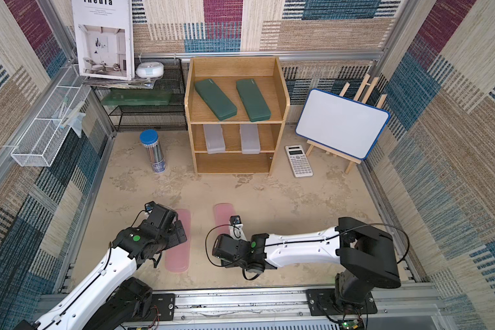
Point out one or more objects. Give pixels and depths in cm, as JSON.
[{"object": "white pencil case", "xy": [214, 139], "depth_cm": 93.3}, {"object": "white calculator", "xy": [299, 162], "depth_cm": 107.6}, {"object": "wooden three-tier shelf", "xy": [232, 108], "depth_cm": 81.8}]
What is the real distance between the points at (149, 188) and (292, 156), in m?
0.634
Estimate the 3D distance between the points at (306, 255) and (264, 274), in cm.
36.2
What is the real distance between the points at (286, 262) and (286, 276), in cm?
29.9
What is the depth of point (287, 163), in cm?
109.4
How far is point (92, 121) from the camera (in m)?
1.114
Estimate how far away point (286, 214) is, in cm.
94.2
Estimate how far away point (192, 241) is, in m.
0.875
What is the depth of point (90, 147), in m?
1.089
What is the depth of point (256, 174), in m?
1.047
